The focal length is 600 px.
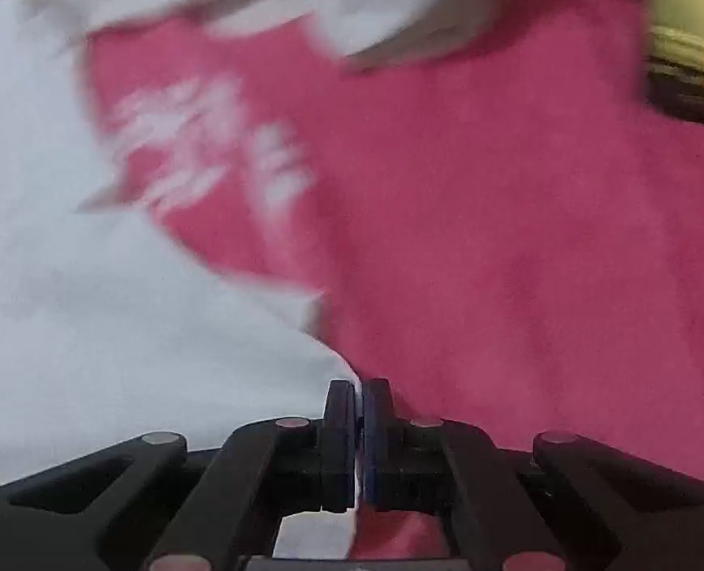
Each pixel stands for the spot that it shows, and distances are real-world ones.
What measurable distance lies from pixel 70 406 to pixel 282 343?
0.109 m

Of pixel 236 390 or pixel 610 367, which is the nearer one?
pixel 610 367

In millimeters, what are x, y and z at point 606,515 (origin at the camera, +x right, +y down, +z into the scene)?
(30, 28, 64)

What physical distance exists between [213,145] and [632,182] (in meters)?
0.185

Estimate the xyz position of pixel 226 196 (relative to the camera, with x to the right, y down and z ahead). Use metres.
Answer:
(-0.055, -0.039, 0.261)

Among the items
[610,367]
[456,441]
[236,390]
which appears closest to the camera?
[456,441]

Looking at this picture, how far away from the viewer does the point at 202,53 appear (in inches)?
11.89

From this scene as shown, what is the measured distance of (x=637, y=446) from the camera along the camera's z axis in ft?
0.528

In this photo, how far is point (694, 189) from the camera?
0.180 metres

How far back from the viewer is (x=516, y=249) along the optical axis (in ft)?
0.660

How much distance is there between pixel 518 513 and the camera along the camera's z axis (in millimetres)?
67

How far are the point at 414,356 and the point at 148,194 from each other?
0.515 ft

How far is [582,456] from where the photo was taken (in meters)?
0.081

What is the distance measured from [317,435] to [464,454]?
1.03 inches

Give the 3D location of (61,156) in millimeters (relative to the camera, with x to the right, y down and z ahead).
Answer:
(-159, -68, 299)

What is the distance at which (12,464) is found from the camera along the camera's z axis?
9.73 inches

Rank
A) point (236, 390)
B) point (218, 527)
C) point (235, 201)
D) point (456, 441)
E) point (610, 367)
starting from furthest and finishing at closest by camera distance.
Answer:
point (235, 201)
point (236, 390)
point (610, 367)
point (456, 441)
point (218, 527)

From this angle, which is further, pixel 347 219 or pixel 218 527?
pixel 347 219

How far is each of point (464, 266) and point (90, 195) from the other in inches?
7.16

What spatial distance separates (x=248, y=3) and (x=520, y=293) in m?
0.233

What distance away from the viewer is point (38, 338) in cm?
25.9

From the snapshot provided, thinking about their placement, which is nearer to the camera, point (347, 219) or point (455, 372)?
point (455, 372)

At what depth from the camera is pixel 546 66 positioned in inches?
8.67
